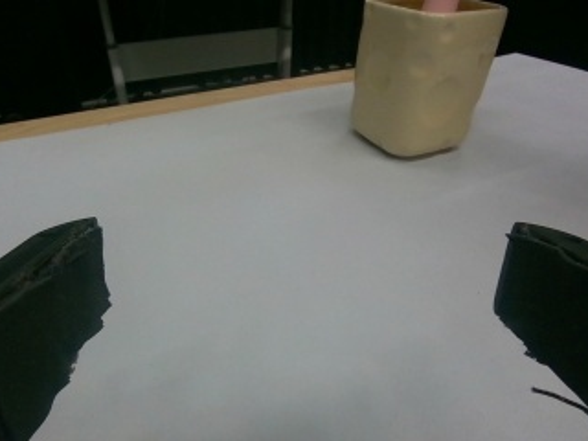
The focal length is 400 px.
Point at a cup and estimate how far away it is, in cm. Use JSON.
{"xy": [427, 50], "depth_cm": 27.5}
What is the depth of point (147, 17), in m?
1.542
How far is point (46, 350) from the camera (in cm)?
6.7
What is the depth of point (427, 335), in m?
0.191
